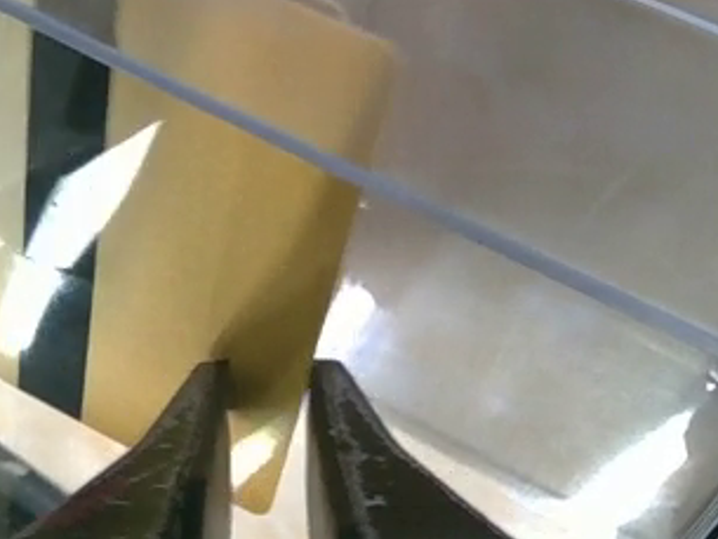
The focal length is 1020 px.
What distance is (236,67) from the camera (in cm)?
10.8

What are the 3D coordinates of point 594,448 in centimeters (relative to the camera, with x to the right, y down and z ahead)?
(3.9, 3.0, 17.3)

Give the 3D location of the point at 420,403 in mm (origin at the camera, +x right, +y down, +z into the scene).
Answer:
(11, 24, 183)

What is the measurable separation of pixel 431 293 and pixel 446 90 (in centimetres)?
3.6

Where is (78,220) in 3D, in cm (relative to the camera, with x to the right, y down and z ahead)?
(-3.9, -0.7, 13.8)

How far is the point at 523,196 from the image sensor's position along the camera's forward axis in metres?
0.152

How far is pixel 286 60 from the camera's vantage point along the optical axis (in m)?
0.109

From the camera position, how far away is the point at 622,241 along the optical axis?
0.150 m

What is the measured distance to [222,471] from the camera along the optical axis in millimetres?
116

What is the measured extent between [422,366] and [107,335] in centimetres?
5.7

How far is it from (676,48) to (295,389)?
67 millimetres

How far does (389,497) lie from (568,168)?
6.9 cm

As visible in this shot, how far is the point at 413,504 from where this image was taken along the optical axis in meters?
0.092

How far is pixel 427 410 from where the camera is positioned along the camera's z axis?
0.183 meters

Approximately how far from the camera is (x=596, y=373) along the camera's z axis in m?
0.164

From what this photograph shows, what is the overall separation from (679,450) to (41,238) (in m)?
0.105

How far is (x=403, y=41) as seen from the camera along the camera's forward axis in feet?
0.479
